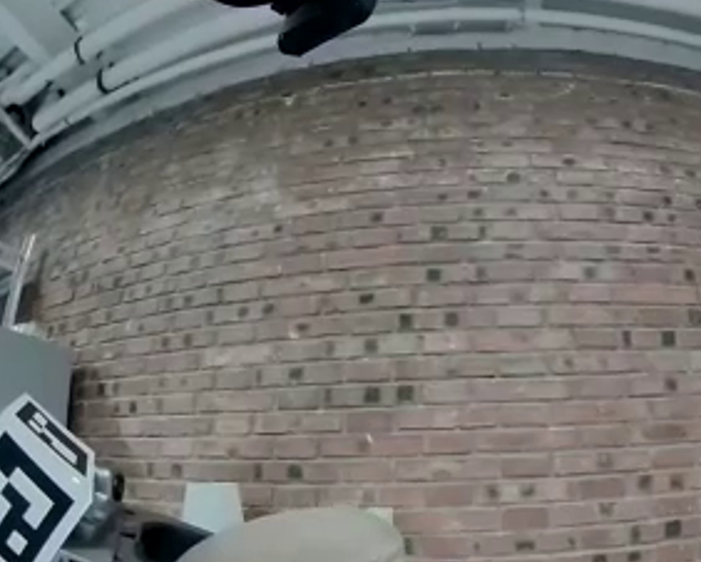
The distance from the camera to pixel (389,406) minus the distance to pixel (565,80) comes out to -291 mm.
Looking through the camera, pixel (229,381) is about 1001 mm away.
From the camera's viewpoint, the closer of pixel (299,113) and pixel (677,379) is pixel (677,379).
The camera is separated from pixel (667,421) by 593 mm.
